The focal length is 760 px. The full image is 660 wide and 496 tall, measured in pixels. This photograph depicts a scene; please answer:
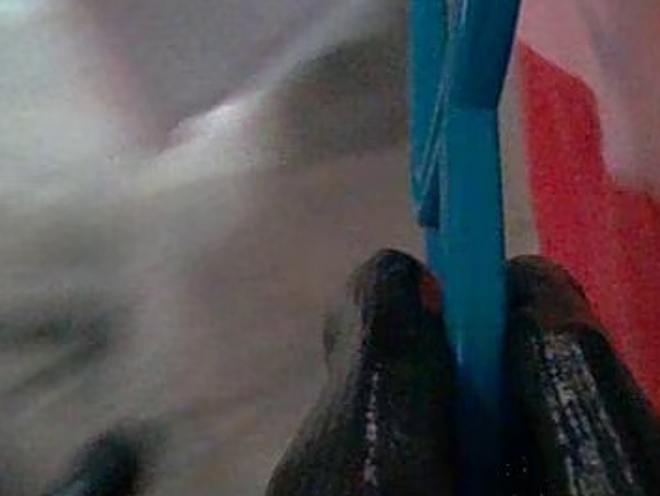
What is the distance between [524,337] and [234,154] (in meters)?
0.79

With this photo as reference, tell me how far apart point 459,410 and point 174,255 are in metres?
0.75

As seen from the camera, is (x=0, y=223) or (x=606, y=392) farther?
(x=0, y=223)

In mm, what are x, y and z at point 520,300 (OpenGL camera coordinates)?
(20, -5, -76)

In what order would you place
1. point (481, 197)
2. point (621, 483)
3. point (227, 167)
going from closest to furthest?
point (621, 483)
point (481, 197)
point (227, 167)

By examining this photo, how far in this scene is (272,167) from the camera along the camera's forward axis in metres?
0.83

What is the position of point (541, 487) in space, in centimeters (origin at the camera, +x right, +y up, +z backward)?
(1.8, -2.0, -6.1)

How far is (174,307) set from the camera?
0.78 meters

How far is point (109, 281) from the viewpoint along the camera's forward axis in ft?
2.63

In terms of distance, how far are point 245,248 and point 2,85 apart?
37.2 cm

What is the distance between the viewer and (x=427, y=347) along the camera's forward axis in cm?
7.0

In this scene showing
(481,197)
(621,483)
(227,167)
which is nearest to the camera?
(621,483)

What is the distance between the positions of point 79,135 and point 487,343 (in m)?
0.87

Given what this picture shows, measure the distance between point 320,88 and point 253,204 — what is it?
15.7cm

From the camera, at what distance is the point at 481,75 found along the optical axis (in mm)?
80

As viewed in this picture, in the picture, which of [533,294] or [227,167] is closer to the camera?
[533,294]

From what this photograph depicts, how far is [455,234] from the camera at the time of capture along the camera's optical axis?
0.250 feet

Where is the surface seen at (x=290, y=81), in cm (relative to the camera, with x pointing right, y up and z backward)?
(-4.3, 18.9, -86.6)

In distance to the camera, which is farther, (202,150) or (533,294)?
(202,150)

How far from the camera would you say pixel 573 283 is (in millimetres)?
82

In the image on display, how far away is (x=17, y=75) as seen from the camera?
0.92 m

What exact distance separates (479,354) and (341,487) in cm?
2.1

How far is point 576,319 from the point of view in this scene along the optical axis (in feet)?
0.23
